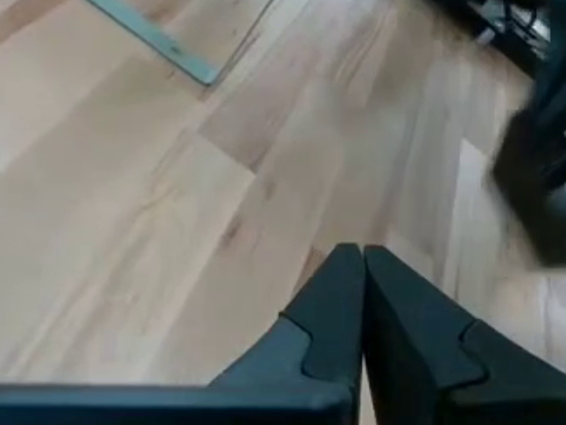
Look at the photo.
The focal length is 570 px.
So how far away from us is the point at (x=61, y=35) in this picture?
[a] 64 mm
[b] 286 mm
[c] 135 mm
[b] 286 mm

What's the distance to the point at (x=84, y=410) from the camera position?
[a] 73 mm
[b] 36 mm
[b] 36 mm

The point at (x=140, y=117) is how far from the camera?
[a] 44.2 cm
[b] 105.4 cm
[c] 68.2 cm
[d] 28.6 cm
[d] 28.6 cm

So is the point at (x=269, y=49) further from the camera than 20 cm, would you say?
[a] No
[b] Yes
[b] Yes

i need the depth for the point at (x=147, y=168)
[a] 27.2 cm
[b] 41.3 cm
[a] 27.2 cm

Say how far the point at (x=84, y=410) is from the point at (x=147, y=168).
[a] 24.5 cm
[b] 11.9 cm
[a] 24.5 cm

